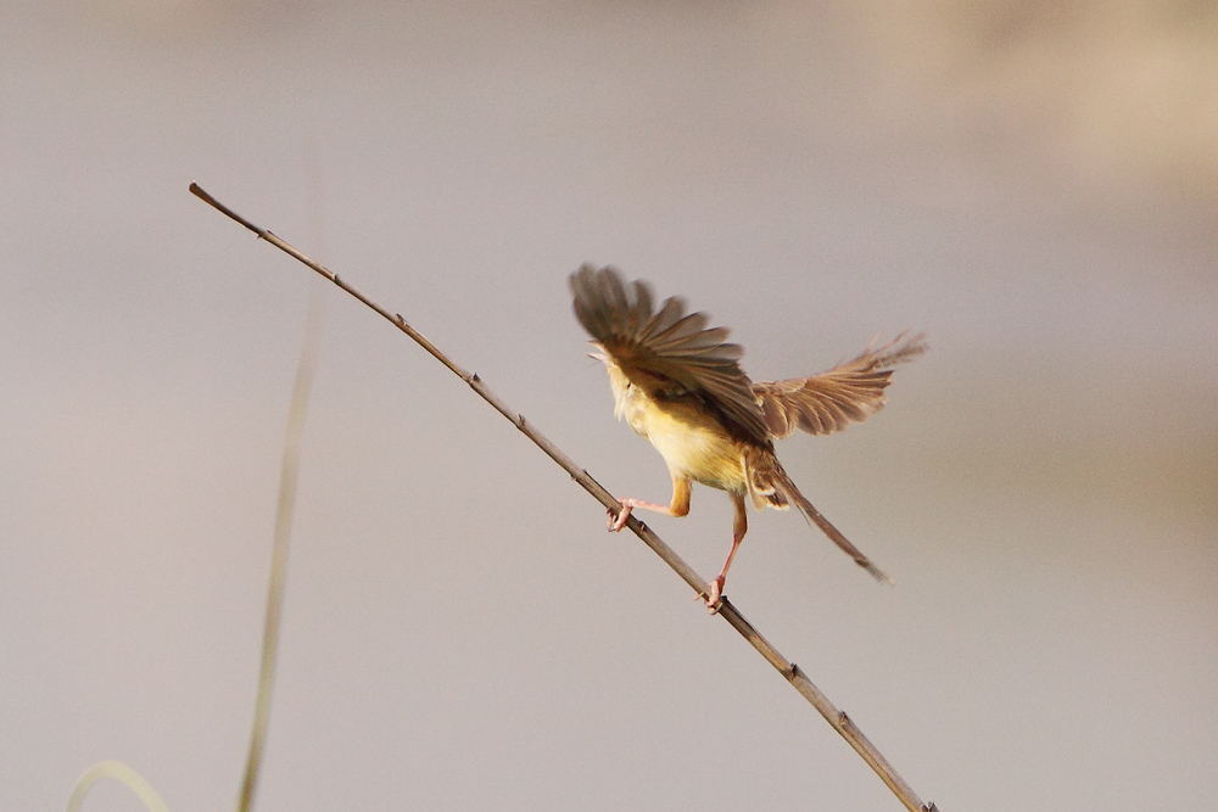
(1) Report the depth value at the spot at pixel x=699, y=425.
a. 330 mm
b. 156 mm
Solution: a.
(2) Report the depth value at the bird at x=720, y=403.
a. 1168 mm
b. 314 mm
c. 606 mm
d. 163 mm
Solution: b.
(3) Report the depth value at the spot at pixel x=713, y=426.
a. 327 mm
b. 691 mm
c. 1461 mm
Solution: a.
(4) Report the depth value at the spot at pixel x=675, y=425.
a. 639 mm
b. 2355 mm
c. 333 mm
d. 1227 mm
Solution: c.
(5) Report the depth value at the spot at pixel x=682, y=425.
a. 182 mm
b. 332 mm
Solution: b.
